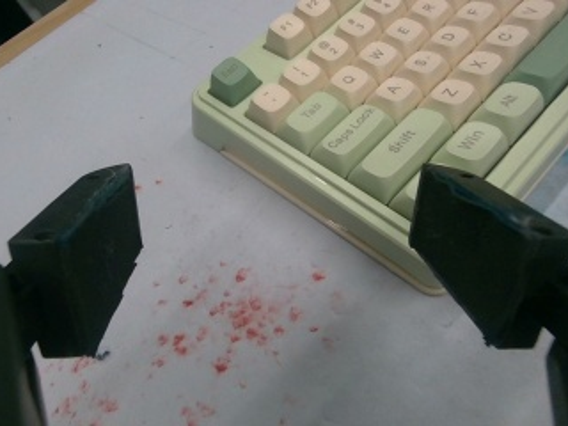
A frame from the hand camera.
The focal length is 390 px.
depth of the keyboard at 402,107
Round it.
Approximately 16 cm.
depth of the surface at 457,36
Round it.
Approximately 17 cm.
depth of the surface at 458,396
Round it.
Approximately 12 cm.
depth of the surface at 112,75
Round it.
Approximately 27 cm.
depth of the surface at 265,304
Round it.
Approximately 15 cm.
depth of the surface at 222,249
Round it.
Approximately 17 cm.
